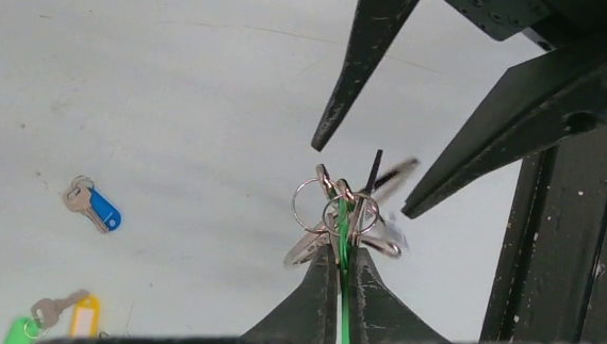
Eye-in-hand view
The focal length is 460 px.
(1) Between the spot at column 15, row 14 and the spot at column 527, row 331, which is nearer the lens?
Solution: spot at column 527, row 331
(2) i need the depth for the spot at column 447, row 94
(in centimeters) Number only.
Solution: 42.2
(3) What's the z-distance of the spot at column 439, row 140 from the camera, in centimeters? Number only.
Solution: 41.8
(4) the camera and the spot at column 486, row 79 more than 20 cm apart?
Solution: yes
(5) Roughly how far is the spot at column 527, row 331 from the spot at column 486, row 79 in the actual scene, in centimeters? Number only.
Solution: 23.6
